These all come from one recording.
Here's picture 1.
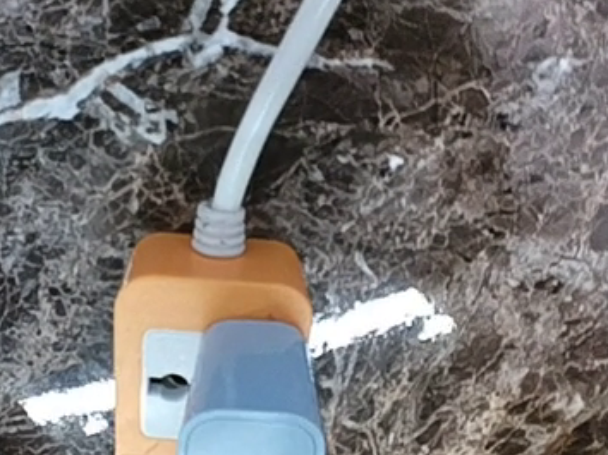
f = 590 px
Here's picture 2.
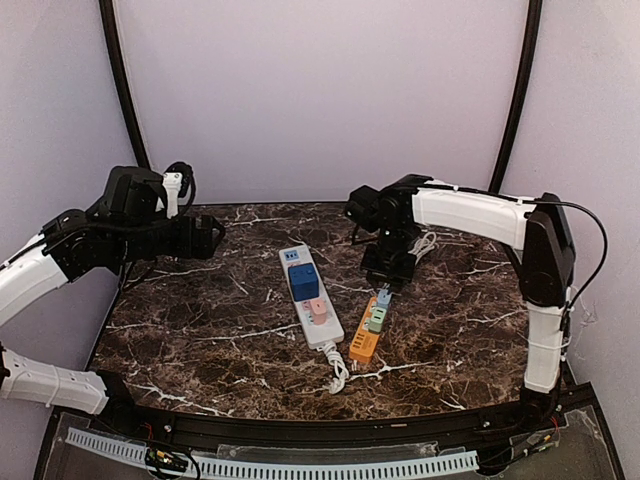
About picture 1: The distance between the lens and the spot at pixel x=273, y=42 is 15.0 centimeters.
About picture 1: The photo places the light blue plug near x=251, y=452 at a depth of 10.4 centimeters.
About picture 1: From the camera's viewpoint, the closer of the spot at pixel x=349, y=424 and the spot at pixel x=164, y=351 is the spot at pixel x=164, y=351.
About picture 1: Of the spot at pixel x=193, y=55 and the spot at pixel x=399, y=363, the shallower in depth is the spot at pixel x=193, y=55.
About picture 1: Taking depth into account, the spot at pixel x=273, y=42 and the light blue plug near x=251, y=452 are 10.1 centimeters apart.
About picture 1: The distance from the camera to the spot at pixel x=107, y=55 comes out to 14.5 centimeters.
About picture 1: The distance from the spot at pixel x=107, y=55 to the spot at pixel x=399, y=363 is 12.7 centimeters.
